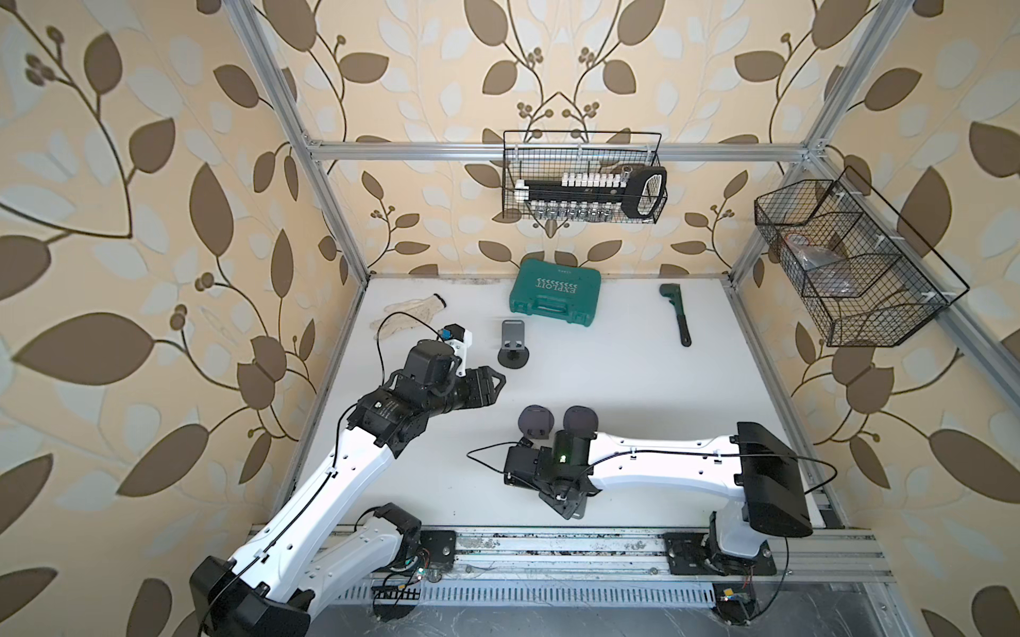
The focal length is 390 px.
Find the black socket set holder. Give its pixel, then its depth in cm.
(589, 196), 86.0 cm
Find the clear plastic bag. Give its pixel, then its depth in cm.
(827, 273), 71.5 cm
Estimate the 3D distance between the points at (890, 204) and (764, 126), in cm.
32.0
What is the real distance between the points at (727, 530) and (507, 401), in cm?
52.0
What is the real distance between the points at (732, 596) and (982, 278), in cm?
66.7
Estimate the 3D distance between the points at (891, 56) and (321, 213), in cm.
130.6
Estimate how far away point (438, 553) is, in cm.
75.0
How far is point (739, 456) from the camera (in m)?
0.44
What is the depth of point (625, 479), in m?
0.49
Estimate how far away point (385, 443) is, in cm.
48.9
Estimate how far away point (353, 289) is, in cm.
125.9
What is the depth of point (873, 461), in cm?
78.4
